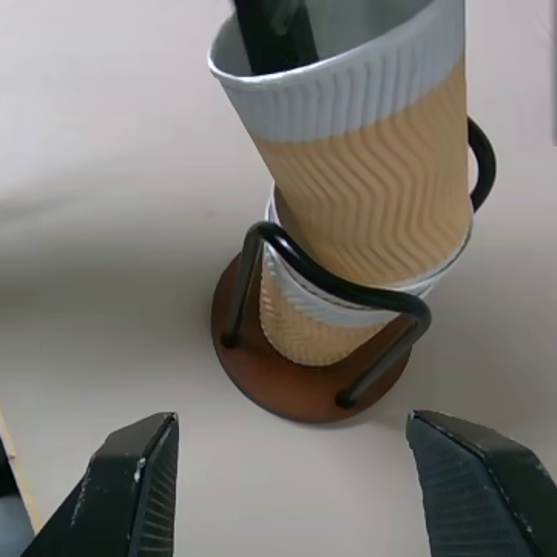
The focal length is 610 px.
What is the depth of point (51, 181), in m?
0.34
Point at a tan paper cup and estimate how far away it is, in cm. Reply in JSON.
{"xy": [358, 133], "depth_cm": 15.3}
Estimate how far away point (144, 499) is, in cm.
7.2
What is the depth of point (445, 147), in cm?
16.7
